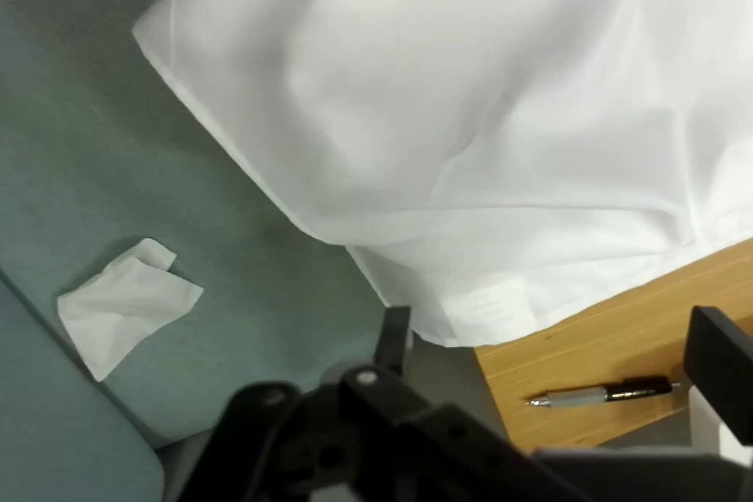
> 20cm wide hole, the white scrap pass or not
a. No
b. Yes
b
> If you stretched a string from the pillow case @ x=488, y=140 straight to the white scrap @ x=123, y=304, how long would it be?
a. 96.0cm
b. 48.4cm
b
